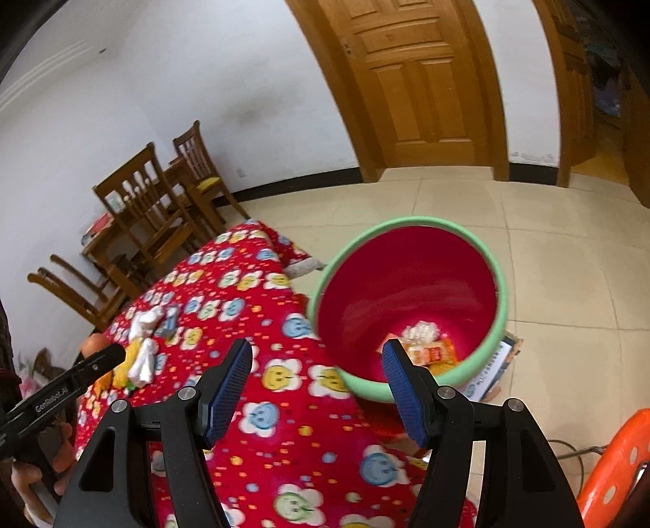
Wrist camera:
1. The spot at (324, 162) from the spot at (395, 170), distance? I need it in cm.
50.6 cm
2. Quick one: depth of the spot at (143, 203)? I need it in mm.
1021 mm
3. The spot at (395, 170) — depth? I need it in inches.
63.8 in
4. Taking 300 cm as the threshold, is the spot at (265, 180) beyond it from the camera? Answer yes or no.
No
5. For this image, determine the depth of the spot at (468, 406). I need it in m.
0.062 m
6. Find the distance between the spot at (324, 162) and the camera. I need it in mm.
1662 mm
